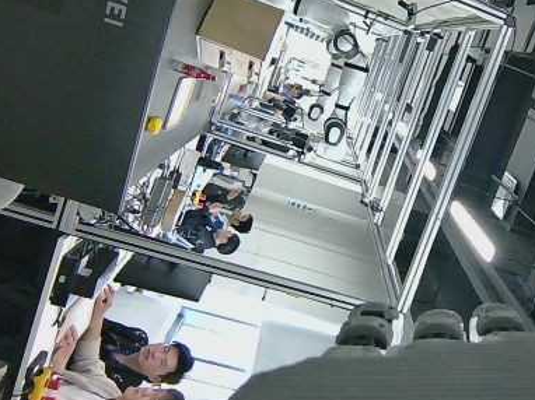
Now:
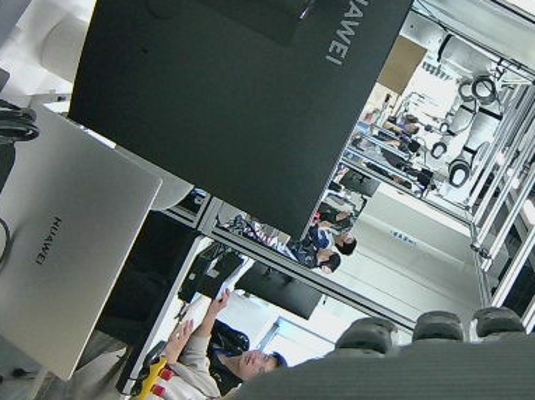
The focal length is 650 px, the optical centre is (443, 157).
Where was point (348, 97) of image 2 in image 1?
[139, 59]
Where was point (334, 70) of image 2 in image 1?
[116, 33]
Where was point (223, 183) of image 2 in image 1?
[22, 168]
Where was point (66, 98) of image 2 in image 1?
out of view
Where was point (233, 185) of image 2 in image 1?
[33, 168]
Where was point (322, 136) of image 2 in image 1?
[119, 103]
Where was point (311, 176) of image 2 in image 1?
[116, 147]
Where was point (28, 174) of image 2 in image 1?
out of view
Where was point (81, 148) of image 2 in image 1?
out of view
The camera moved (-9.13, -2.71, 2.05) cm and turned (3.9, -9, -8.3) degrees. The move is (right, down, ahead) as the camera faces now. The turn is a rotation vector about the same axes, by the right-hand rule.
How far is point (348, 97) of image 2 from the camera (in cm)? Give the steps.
In image 1: (139, 59)
Lens distortion: small
Corrected for the turn = (139, 59) rotated by (-3.9, 9, 8.3) degrees = (270, 75)
Disparity in x = 270 - 348 = -78 px
Pixels from centre = 270 - 443 = -173 px
Depth = (focal length * move right - pixels from centre * move ahead) / disparity = (650 * (-9.13) - (-173) * 2.05) / (-78) = (-5934.5 - (-354.65)) / (-78) = -5579.85 / (-78) = 71.5 cm
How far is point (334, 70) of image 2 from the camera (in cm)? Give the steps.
In image 1: (116, 33)
Lens distortion: small
Corrected for the turn = (116, 33) rotated by (-3.9, 9, 8.3) degrees = (254, 49)
Disparity in x = 254 - 334 = -80 px
Pixels from centre = 254 - 443 = -189 px
Depth = (focal length * move right - pixels from centre * move ahead) / disparity = (650 * (-9.13) - (-189) * 2.05) / (-80) = (-5934.5 - (-387.45)) / (-80) = -5547.05 / (-80) = 69.3 cm
